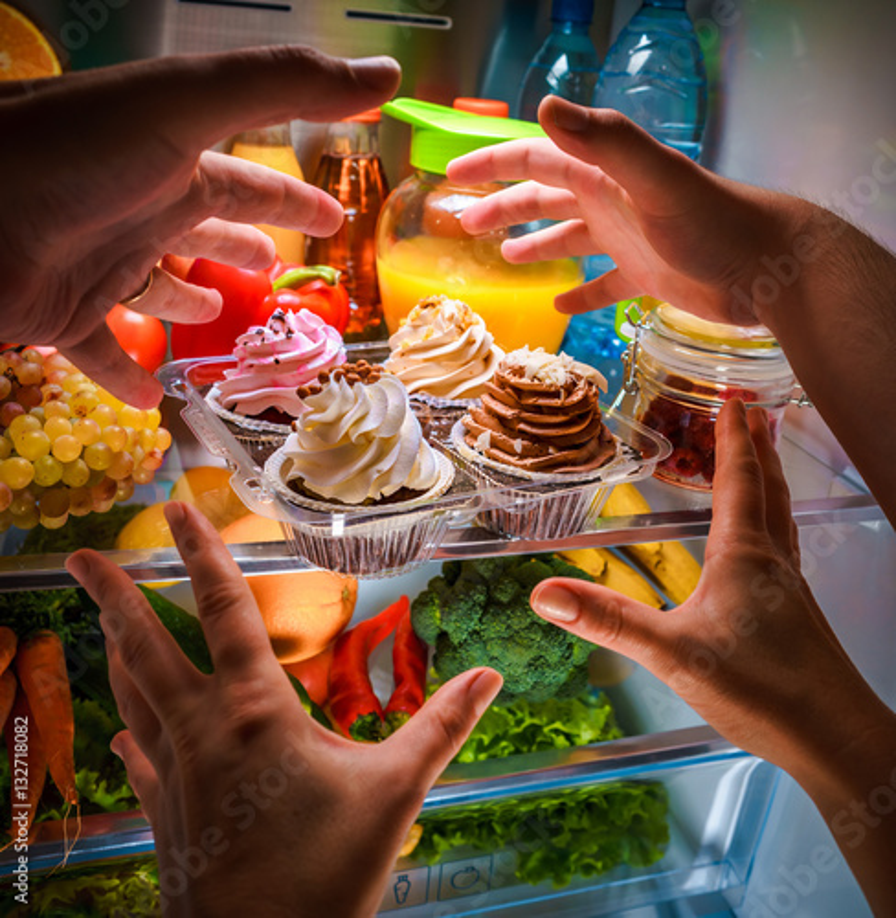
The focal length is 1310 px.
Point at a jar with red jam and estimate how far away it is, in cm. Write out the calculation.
Position in the image: (700, 384)
Edges: (652, 428), (764, 327)
Span in pixels = sqrt((764 - 652)**2 + (428 - 327)**2) = 151 px
Actual span ~ 7.1 cm
Distance = focal length * actual span / span in pixels = 1310 * 7.1 / 151 = 61.6 cm
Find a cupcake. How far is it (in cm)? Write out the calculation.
Position in the image: (360, 474)
Edges: (340, 368), (380, 575)
Span in pixels = sqrt((380 - 340)**2 + (575 - 368)**2) = 211 px
Actual span ~ 8.6 cm
Distance = focal length * actual span / span in pixels = 1310 * 8.6 / 211 = 53.4 cm
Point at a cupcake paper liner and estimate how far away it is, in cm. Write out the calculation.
Position in the image: (368, 533)
Edges: (283, 524), (443, 531)
Span in pixels = sqrt((443 - 283)**2 + (531 - 524)**2) = 160 px
Actual span ~ 6.5 cm
Distance = focal length * actual span / span in pixels = 1310 * 6.5 / 160 = 53.2 cm
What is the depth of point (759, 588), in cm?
50.2
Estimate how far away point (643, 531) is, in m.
0.579
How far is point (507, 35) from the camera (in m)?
0.756
